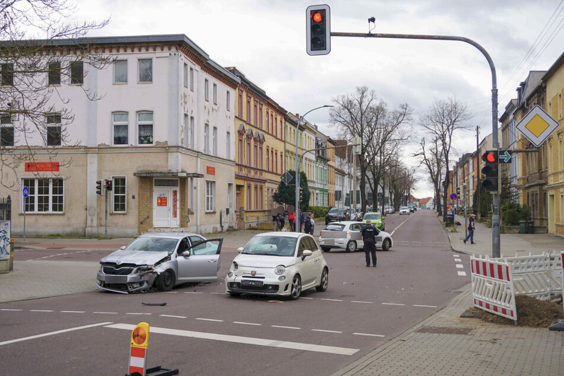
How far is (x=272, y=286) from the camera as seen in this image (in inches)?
525

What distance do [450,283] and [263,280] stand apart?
6617mm

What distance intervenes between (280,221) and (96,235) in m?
12.4

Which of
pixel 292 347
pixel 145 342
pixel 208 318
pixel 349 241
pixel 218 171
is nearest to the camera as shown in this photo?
pixel 145 342

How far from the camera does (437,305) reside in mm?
13219

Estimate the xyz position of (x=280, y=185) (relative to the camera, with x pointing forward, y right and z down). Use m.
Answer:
(56.25, -0.11, -0.24)

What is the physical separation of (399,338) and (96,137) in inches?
1167

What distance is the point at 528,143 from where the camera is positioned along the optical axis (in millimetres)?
49062

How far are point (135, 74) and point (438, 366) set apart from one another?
31222mm

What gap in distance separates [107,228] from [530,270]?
2812 cm

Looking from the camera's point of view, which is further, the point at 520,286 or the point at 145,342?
the point at 520,286

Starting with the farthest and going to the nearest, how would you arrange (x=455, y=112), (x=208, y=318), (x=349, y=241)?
(x=455, y=112) > (x=349, y=241) > (x=208, y=318)

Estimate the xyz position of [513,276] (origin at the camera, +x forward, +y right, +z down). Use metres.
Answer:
(10.77, 4.06, 1.56)

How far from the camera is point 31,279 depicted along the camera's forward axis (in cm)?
1722

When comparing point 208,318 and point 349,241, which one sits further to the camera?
point 349,241

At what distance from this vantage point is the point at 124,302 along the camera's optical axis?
13.2m

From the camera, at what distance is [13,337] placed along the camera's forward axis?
894 cm

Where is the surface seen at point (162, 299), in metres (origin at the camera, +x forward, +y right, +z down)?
(13.74, -2.69, 2.49)

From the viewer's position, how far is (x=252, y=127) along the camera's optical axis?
52.5 m

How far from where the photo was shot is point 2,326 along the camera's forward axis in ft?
32.8

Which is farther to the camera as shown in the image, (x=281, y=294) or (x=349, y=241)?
(x=349, y=241)

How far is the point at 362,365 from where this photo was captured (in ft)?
24.2

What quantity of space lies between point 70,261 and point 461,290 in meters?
14.5
